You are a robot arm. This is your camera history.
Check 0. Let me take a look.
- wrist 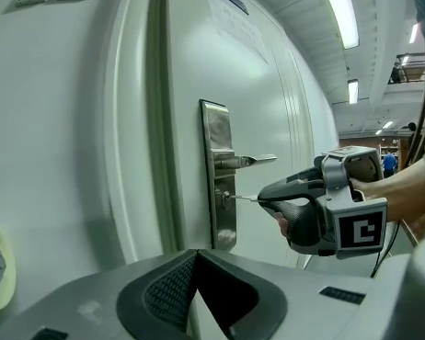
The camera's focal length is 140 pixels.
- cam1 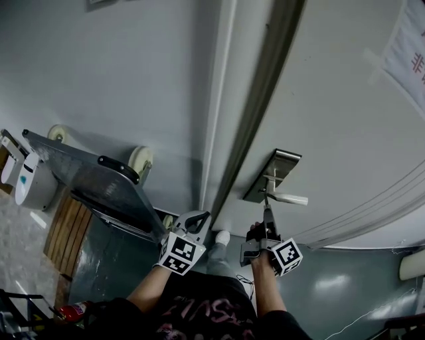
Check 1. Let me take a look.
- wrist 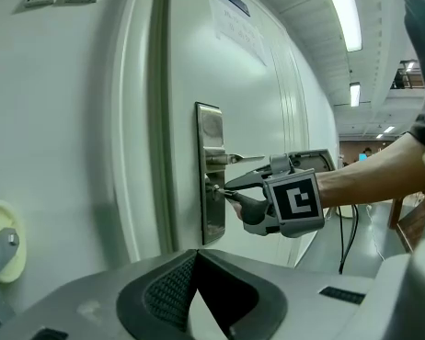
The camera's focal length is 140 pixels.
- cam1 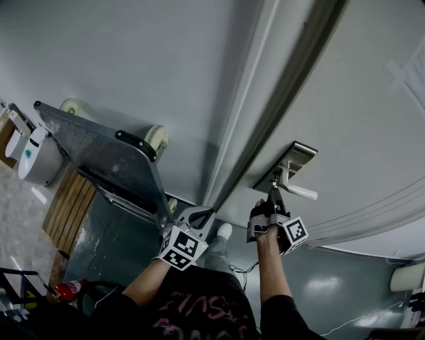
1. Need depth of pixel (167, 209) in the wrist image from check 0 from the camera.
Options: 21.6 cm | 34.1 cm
21.6 cm
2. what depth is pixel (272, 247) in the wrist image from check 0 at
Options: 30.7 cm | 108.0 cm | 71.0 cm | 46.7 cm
46.7 cm
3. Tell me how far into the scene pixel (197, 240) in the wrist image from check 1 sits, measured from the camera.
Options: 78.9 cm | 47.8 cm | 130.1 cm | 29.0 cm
29.0 cm
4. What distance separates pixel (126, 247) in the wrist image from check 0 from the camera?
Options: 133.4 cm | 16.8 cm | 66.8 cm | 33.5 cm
16.8 cm
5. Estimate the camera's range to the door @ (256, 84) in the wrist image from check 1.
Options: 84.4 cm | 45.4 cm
45.4 cm
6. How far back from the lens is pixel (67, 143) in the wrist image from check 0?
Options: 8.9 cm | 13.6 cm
13.6 cm
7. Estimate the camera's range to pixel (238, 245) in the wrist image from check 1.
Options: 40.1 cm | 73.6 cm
40.1 cm
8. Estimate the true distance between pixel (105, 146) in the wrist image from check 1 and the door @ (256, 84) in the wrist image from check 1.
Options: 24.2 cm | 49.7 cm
49.7 cm
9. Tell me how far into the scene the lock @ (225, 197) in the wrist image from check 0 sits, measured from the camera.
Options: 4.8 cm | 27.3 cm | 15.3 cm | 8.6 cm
27.3 cm
